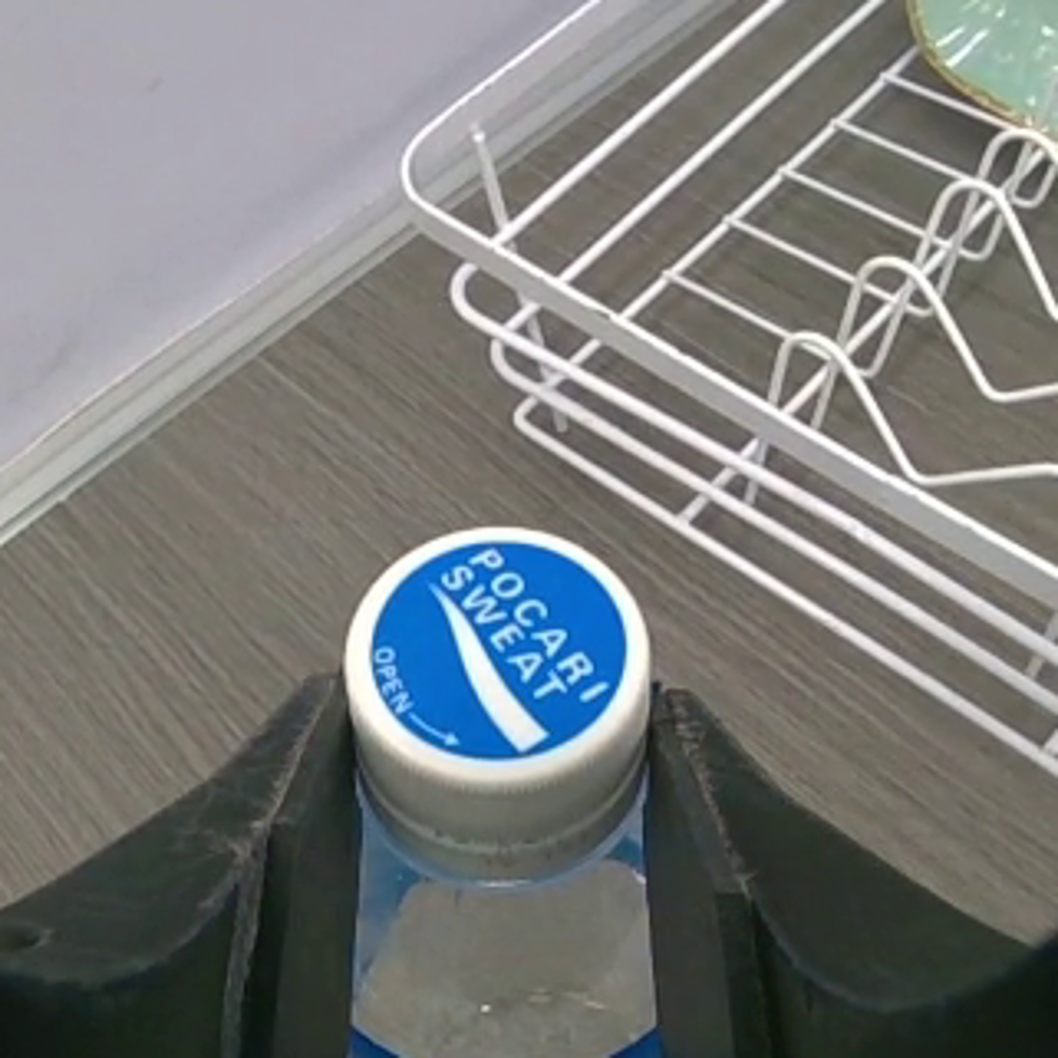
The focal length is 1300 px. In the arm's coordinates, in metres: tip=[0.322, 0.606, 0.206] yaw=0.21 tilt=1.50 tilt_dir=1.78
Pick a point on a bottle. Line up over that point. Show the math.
Bottle: at (505, 1056)
Where the gripper would land: (511, 724)
Gap right in the picture ≈ -0.003 m
Gap up in the picture ≈ -0.030 m
Picture right, in the arm's axes = (cos(yaw), sin(yaw)) = (cos(0.21), sin(0.21)) = (0.978, 0.208)
Picture up, in the arm's axes = (-sin(yaw), cos(yaw)) = (-0.208, 0.978)
Move = gap right · picture right + gap up · picture up = -0.003 · (0.978, 0.208) + (-0.030) · (-0.208, 0.978) = (0.003, -0.030) m
Goal = tip + move = (0.322, 0.606) + (0.003, -0.030) = (0.325, 0.576) m
Length of the move = √(0.003² + (-0.030)²) = 0.030 m
Lined up before moving (within 0.02 m)? 0.030 ≥ 0.02, so no
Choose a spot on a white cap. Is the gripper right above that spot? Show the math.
White cap: at (499, 644)
Where the gripper would land: (511, 724)
Gap right in the picture ≈ 0.003 m
Gap up in the picture ≈ -0.007 m, ignoring height (the point only appears above the landing spot because of the viewpoint)
Picture right, in the arm's axes = (cos(yaw), sin(yaw)) = (cos(0.21), sin(0.21)) = (0.978, 0.208)
Picture up, in the arm's axes = (-sin(yaw), cos(yaw)) = (-0.208, 0.978)
Move = gap right · picture right + gap up · picture up = 0.003 · (0.978, 0.208) + (-0.007) · (-0.208, 0.978) = (0.004, -0.006) m
Goal = tip + move = (0.322, 0.606) + (0.004, -0.006) = (0.326, 0.600) m
Length of the move = √(0.004² + (-0.006)²) = 0.007 m
Lined up (within 0.02 m)? 0.007 < 0.02, so yes
